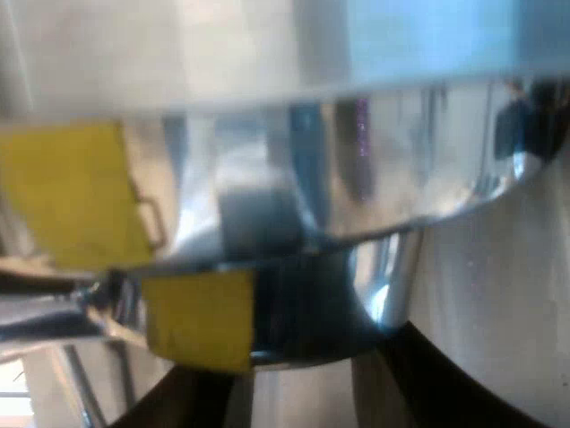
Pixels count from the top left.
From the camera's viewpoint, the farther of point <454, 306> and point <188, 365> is point <454, 306>.
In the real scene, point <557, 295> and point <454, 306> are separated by three centimetres, point to point.
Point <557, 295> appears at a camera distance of sixteen centimetres.
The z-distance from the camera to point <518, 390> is seventeen centimetres.
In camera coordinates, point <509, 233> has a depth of sixteen centimetres.
